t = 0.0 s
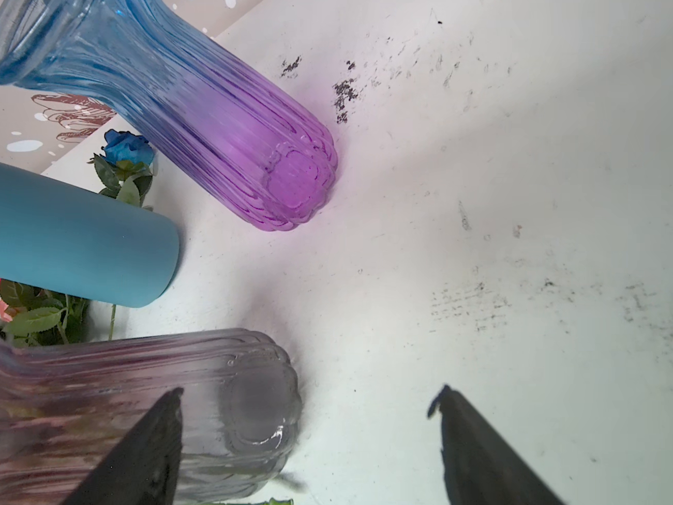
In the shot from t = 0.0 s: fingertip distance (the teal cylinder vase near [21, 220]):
11.2in
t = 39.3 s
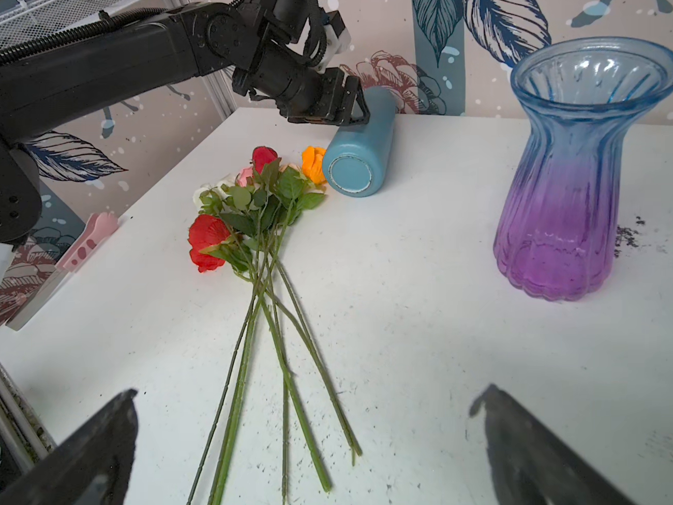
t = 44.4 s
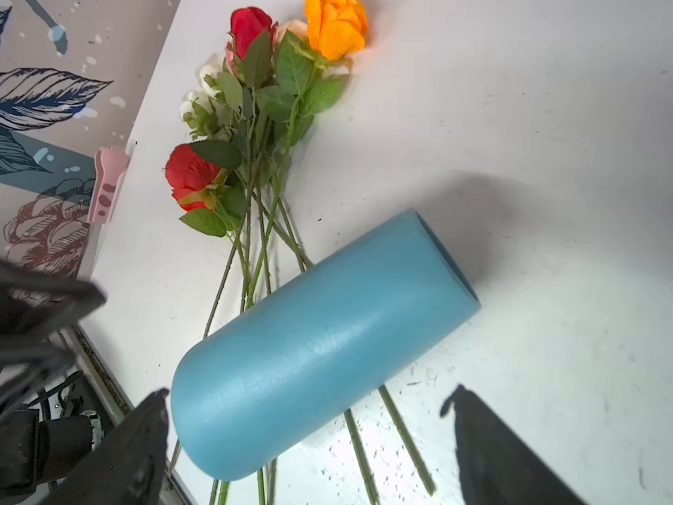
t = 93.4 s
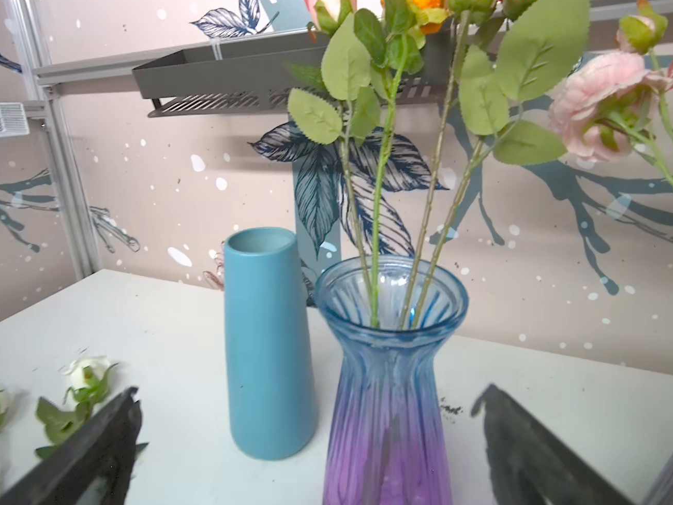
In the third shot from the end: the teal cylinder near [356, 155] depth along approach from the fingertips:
16.5in
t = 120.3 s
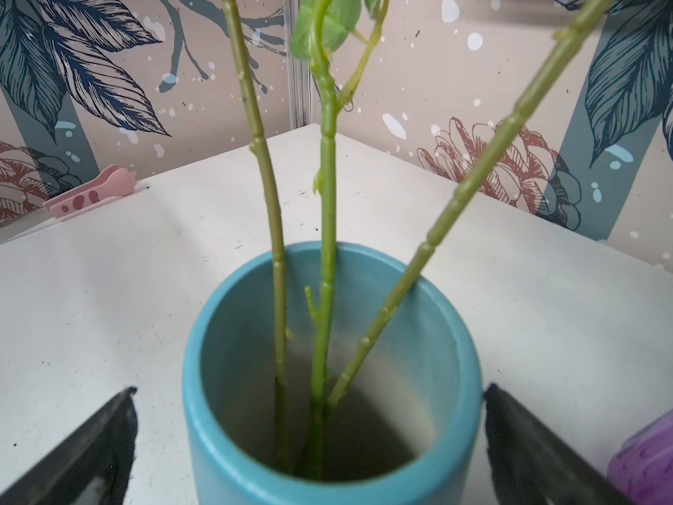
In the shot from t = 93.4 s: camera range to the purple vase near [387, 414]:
8.9in
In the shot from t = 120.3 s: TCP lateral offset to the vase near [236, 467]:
left 0.5in
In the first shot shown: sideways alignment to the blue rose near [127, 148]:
left 9.1in
